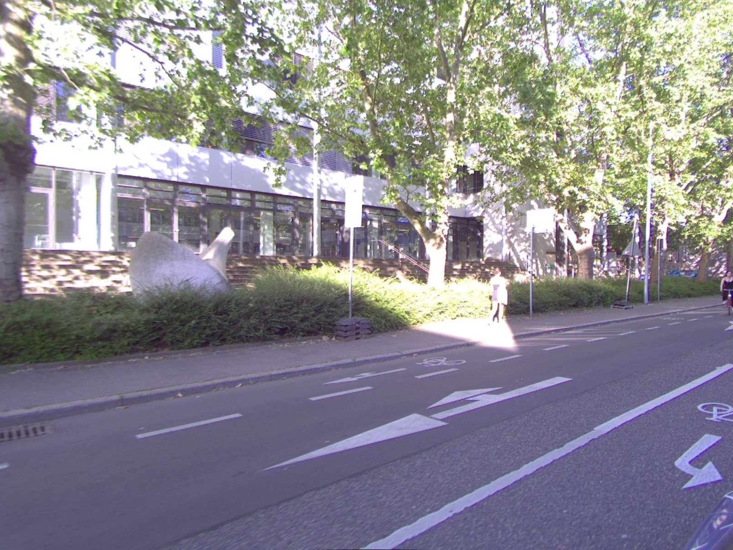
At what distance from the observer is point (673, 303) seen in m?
21.8

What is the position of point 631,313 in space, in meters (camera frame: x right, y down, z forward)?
(9.80, 1.36, 16.64)

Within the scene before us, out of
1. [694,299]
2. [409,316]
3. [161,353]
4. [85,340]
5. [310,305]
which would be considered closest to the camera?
[85,340]

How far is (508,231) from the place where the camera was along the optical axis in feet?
99.2

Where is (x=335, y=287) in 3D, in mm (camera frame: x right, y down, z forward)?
(-716, 272, 10469)

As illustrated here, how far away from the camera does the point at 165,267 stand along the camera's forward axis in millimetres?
8864

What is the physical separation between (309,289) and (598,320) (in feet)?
31.9

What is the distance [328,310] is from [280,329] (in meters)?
1.16

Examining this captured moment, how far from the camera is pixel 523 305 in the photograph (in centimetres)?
1528

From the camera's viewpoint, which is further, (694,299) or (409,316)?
(694,299)

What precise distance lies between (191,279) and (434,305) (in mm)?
6336

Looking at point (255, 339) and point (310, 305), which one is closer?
point (255, 339)

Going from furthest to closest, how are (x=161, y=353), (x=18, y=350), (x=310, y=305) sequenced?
1. (x=310, y=305)
2. (x=161, y=353)
3. (x=18, y=350)

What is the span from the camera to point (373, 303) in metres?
11.1

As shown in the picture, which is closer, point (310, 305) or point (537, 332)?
point (310, 305)

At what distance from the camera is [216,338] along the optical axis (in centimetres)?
867

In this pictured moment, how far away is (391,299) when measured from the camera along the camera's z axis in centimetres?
1139

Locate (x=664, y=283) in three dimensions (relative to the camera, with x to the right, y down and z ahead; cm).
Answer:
(1658, 45, 2500)

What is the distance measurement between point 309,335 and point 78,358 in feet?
13.9

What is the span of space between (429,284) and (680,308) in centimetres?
1329

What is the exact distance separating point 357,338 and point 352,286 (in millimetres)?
1408

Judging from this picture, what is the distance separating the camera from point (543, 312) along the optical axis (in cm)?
1587

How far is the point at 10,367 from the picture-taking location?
21.8ft
